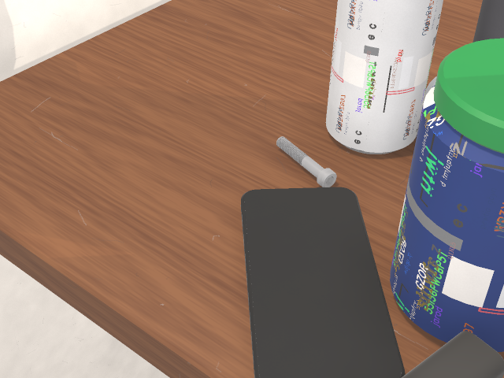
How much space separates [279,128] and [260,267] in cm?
14.9

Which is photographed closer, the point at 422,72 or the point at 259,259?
the point at 259,259

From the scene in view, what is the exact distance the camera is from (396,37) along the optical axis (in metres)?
0.438

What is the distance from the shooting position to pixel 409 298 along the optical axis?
374mm

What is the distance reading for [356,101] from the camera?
47.4 centimetres

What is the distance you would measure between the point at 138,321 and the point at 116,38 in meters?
0.319

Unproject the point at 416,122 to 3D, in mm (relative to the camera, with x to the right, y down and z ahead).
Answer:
(113, -46, 495)

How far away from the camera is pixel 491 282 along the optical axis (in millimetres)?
334

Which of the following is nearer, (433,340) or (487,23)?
(433,340)

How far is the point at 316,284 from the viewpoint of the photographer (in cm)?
39.5

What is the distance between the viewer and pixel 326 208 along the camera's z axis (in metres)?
0.444

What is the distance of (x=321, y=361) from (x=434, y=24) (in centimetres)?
22.1

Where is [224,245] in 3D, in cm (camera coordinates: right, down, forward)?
(-1.7, 3.3, 42.9)

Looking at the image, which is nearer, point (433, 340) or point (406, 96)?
point (433, 340)

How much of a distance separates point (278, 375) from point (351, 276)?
7.9cm

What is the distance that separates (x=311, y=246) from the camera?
1.371 feet

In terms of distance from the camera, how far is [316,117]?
536 millimetres
